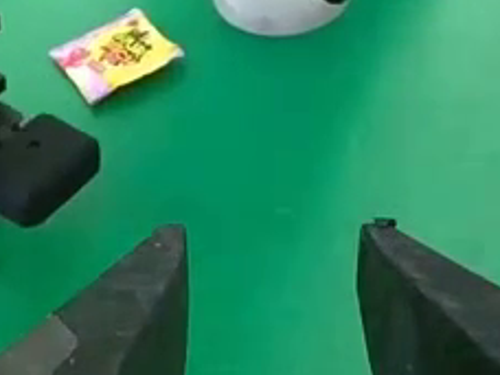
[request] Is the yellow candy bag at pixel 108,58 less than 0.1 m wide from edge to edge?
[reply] yes
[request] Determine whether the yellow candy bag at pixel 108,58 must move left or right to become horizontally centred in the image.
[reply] right
